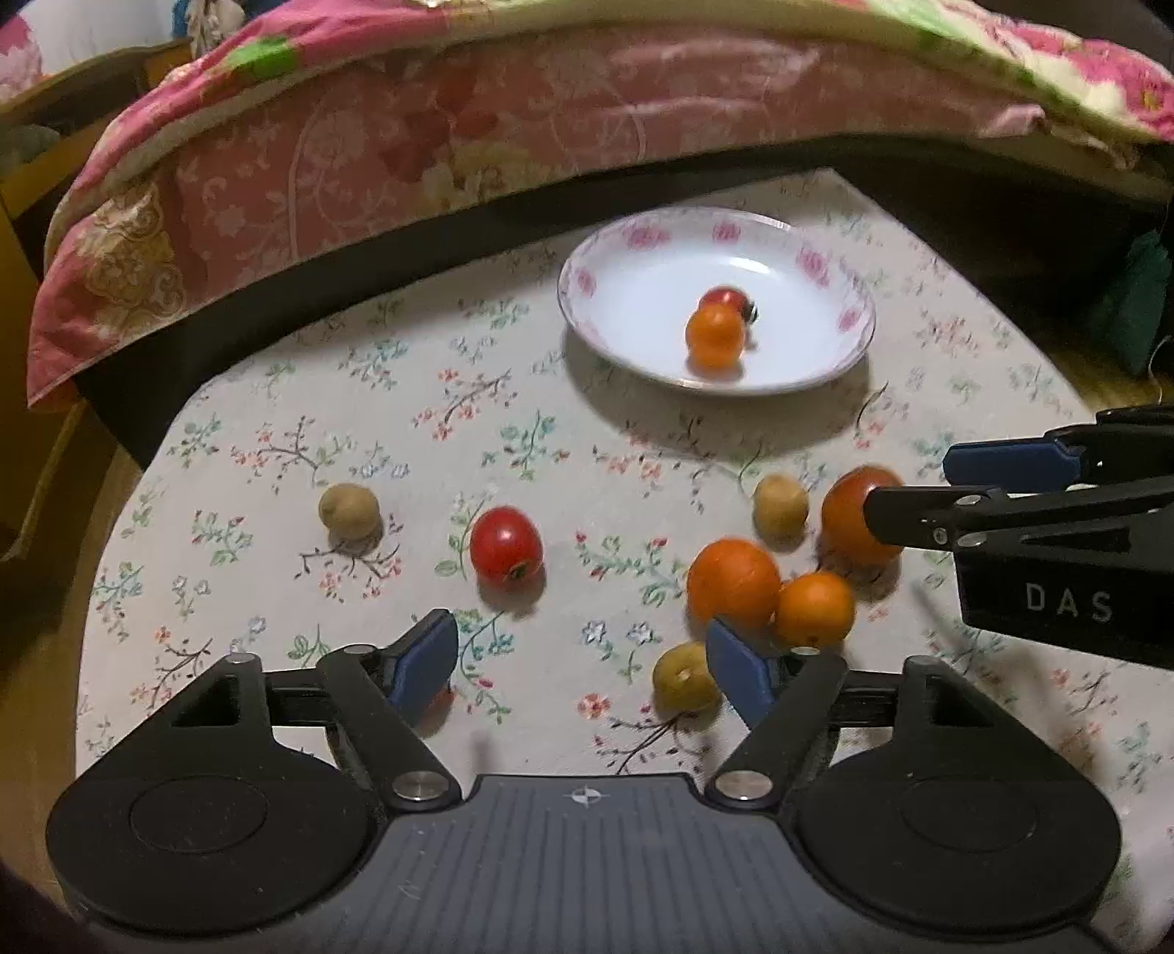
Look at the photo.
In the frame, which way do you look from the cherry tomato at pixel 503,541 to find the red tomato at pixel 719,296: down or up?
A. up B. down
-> A
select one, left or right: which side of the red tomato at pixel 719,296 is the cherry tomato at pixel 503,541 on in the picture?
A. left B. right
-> A
